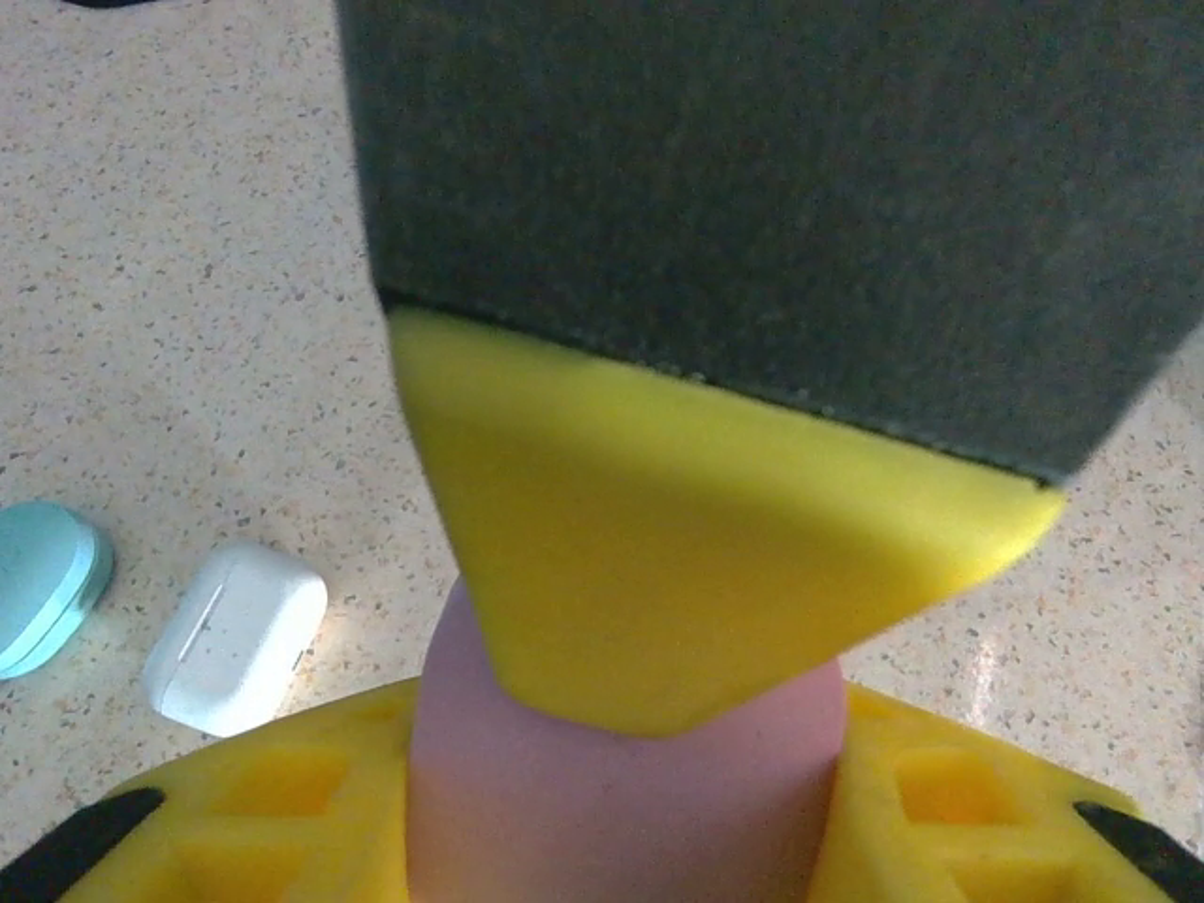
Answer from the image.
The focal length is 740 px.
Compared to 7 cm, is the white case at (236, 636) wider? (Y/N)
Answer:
N
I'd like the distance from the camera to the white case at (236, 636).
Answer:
23.3 cm
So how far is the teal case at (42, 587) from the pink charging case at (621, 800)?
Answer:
24.9 cm
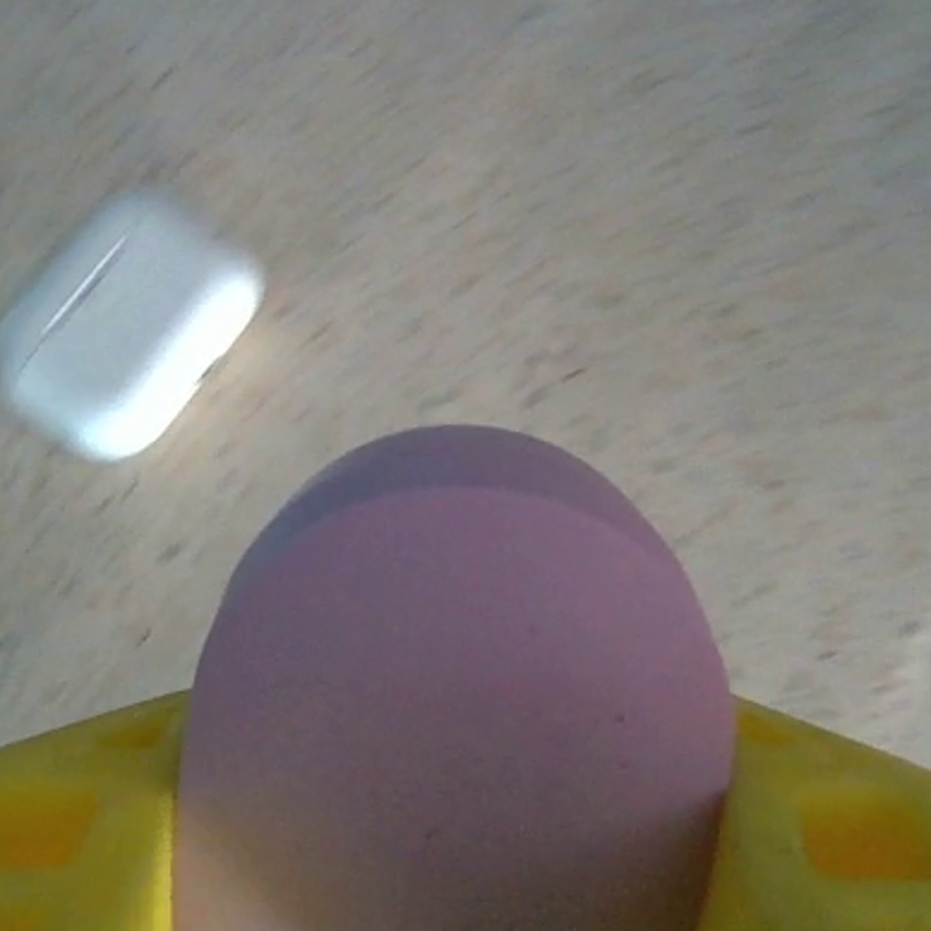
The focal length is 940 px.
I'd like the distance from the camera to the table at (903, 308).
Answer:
23.8 cm
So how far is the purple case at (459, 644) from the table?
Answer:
21.4 cm
